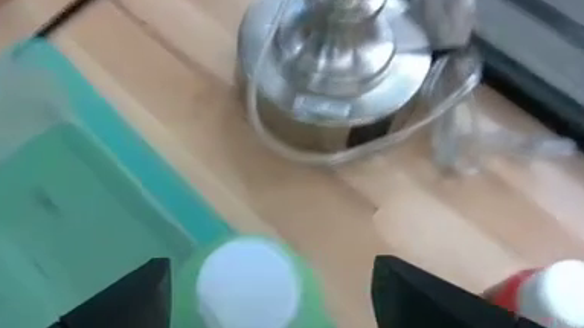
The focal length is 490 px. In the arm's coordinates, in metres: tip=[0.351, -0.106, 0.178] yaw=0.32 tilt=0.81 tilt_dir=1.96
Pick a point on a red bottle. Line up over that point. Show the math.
Red bottle: at (557, 298)
Going straight down, the gripper lands at: (282, 299)
Error right in the image ≈ 0.108 m
Error up in the image ≈ 0.018 m
Image right, in the arm's axes = (cos(yaw), sin(yaw)) = (cos(0.32), sin(0.32)) = (0.949, 0.315)
Image up, in the arm's axes = (-sin(yaw), cos(yaw)) = (-0.315, 0.949)
Move = error right * image right + error up * image up = 0.108 * (0.949, 0.315) + 0.018 * (-0.315, 0.949) = (0.097, 0.051) m
Goal = tip + move = (0.351, -0.106) + (0.097, 0.051) = (0.448, -0.055) m
Distance to move = sqrt(0.097^2 + 0.051^2) = 0.110 m
Lined up already (within 0.02 m)? 0.110 >= 0.02, so no
